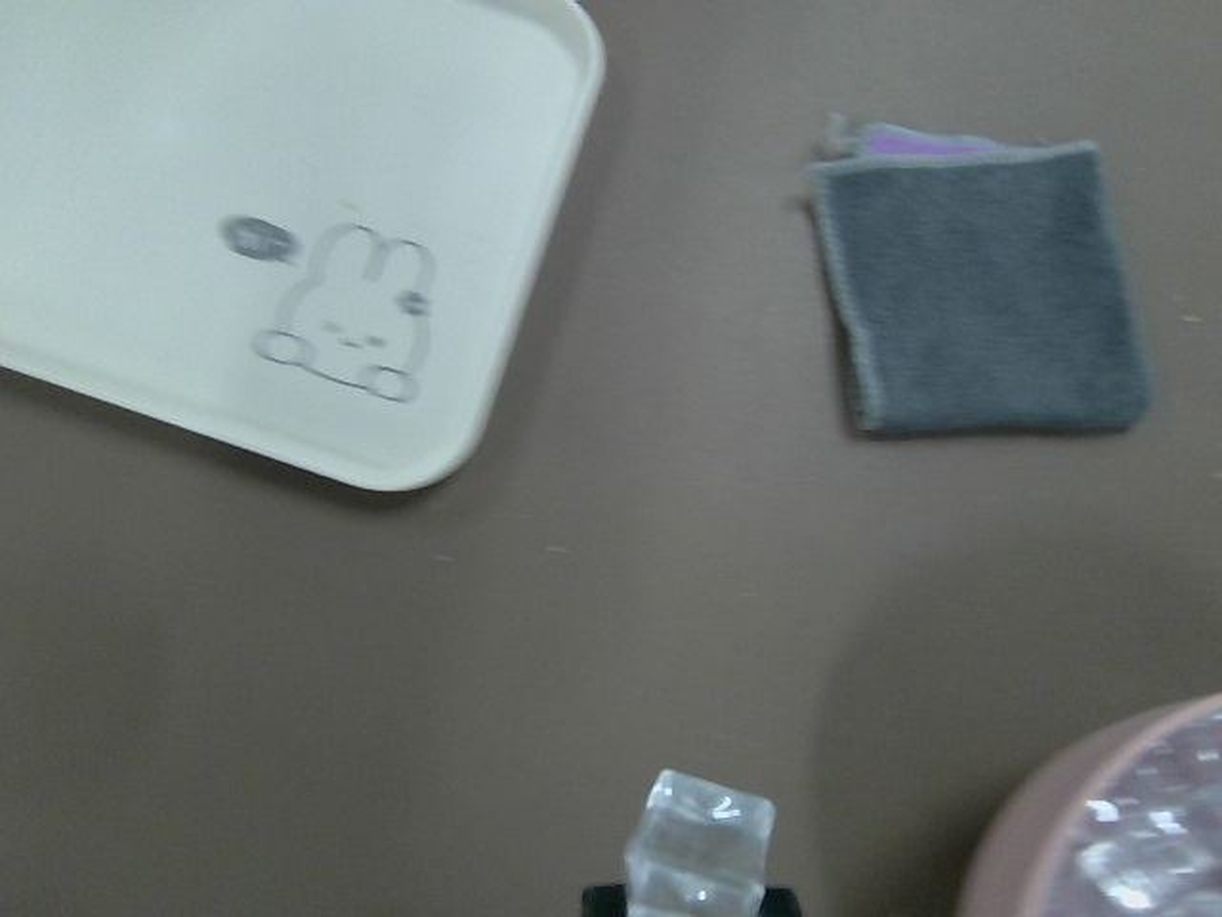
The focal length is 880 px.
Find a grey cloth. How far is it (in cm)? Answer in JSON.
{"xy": [982, 300], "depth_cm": 35.9}
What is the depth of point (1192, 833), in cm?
27.5
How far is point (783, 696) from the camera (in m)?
0.328
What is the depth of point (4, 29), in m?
0.347
